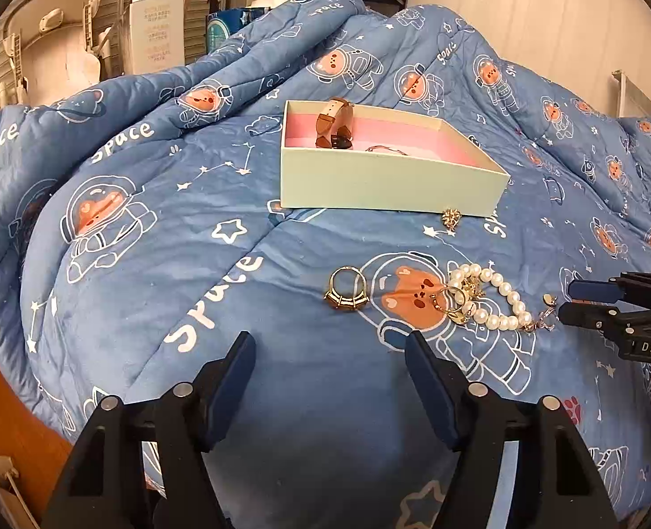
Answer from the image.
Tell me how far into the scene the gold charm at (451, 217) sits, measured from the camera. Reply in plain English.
The range from the camera to the gold charm at (451, 217) is 0.215 m.
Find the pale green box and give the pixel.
(392, 183)
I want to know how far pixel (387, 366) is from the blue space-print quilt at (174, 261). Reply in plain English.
The estimated distance from the blue space-print quilt at (174, 261) to pixel (387, 366) is 0.131 m.
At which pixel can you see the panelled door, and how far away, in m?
I'd need a view that shows the panelled door, and this one doesn't.
